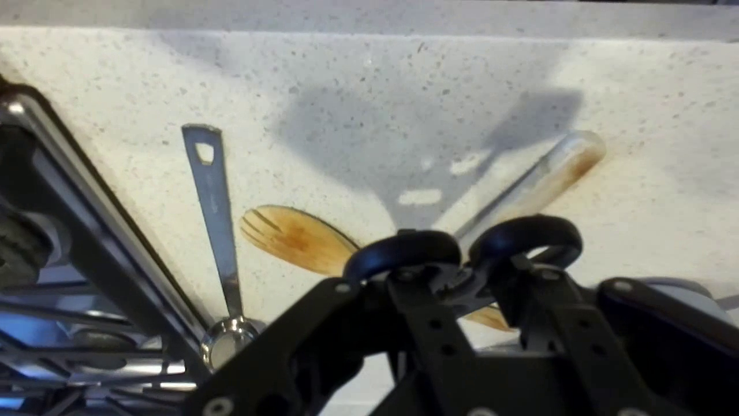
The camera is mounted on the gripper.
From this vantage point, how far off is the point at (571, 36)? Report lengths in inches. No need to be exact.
Somewhere near 8 inches.
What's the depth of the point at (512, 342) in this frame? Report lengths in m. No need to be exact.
That's 0.47 meters.
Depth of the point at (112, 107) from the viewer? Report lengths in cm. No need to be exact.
Close to 22 centimeters.
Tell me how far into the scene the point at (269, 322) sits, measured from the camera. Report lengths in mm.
Depth: 430 millimeters.
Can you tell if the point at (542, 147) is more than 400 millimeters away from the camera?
No
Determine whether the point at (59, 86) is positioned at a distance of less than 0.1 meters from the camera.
No
